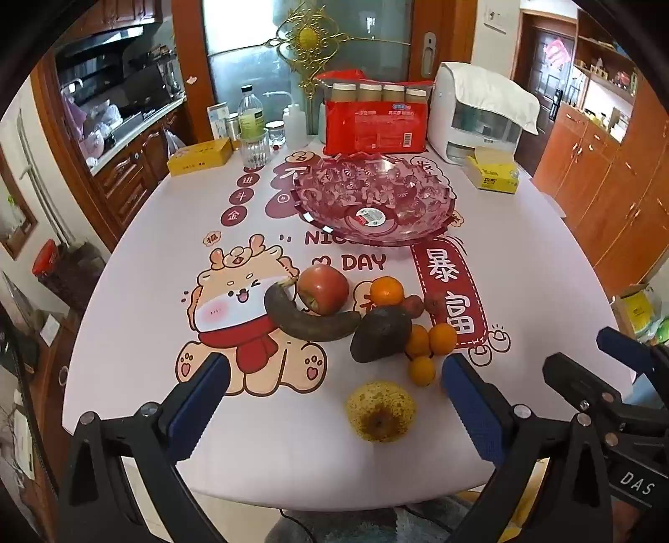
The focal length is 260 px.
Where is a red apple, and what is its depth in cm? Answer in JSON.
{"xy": [321, 285], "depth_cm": 30.6}
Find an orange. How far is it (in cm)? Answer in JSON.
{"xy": [442, 334], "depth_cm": 29.0}
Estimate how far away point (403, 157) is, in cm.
62.0
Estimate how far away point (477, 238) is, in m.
0.44
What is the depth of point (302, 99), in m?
0.65
